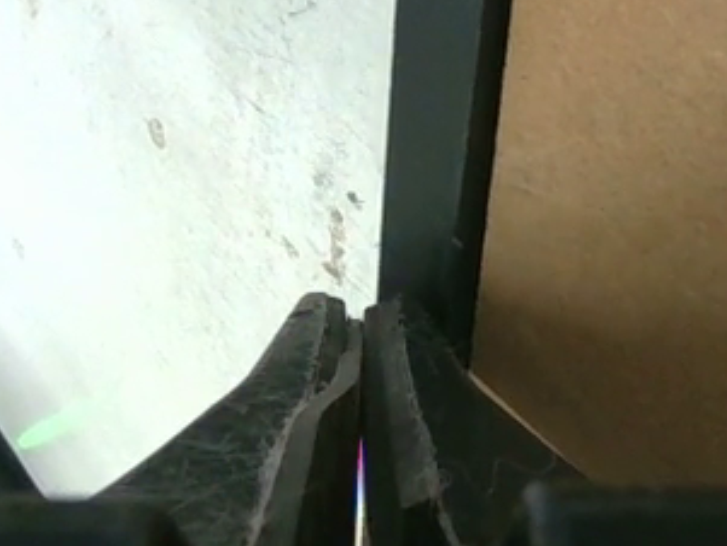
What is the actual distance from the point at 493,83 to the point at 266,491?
0.065 metres

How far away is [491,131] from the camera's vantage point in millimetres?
132

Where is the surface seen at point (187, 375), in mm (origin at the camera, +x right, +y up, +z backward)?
(-44, -25, -267)

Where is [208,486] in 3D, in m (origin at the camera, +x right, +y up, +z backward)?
(-0.012, -0.016, -0.082)

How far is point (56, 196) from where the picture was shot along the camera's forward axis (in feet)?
0.960

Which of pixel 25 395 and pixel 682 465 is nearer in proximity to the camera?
pixel 682 465

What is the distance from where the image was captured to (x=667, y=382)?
125mm

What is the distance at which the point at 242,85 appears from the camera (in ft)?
0.623

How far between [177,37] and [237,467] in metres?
0.134

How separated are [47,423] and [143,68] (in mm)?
209

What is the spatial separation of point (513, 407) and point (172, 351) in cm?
13.6

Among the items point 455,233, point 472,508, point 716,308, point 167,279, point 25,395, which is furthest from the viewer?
point 25,395

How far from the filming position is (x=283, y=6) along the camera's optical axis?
0.170 meters

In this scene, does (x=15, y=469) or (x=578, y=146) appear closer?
(x=578, y=146)

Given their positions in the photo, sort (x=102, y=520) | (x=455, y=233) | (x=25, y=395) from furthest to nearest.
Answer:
(x=25, y=395) > (x=455, y=233) > (x=102, y=520)

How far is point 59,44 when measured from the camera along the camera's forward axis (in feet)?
0.824

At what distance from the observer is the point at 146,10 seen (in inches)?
8.20

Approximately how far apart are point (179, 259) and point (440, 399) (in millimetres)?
150

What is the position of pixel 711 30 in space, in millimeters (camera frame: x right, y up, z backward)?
(34, 24, -100)

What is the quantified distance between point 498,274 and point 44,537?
4.43 inches

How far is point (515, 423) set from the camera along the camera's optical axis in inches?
3.83

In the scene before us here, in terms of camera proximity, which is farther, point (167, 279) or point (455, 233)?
point (167, 279)

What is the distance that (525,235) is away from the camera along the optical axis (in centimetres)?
13.5
